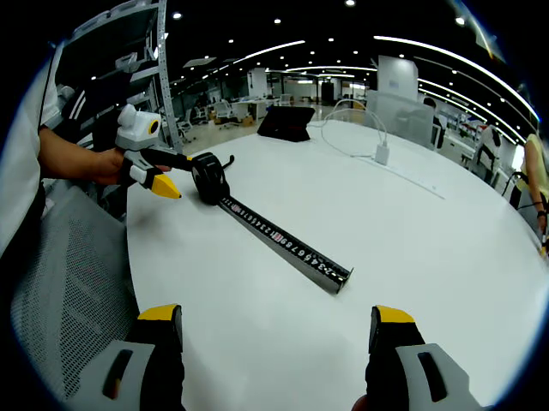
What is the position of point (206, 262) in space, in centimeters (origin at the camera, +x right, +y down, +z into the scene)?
(-9.0, 5.6, 21.3)

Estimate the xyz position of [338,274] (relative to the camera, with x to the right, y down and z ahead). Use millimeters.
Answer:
(63, 59, 175)

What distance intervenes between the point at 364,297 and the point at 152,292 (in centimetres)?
25.0

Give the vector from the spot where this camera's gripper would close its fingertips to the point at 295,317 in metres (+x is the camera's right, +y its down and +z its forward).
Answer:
(0.013, 0.034, 0.031)

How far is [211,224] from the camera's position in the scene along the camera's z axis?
0.269 meters

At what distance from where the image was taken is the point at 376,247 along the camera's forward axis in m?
0.214

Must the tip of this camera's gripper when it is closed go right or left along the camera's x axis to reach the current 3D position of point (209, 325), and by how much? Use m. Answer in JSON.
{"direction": "left", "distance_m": 0.072}

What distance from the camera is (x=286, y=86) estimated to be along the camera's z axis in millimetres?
4812

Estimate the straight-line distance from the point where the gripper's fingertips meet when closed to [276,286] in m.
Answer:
0.060

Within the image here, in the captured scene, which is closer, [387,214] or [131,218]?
[387,214]

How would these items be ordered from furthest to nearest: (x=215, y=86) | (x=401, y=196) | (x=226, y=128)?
1. (x=215, y=86)
2. (x=226, y=128)
3. (x=401, y=196)

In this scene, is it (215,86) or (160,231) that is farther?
(215,86)

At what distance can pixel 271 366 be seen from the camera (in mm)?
119

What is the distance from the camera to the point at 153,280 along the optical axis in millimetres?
189

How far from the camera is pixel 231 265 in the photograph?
8.19 inches

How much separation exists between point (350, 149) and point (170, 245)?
0.533 m

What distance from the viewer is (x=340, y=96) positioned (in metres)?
4.572

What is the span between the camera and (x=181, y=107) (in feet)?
14.152

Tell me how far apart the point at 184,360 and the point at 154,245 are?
0.617ft

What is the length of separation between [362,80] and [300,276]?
6.407 meters

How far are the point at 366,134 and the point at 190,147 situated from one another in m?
3.144

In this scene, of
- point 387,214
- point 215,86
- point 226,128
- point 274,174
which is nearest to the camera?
point 387,214

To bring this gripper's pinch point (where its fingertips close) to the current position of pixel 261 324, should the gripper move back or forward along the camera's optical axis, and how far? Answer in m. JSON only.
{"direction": "forward", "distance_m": 0.026}

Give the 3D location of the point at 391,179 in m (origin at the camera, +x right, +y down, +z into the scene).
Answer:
(0.263, -0.089, 0.353)

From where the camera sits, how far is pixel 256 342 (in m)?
0.138

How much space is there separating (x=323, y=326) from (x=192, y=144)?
3705mm
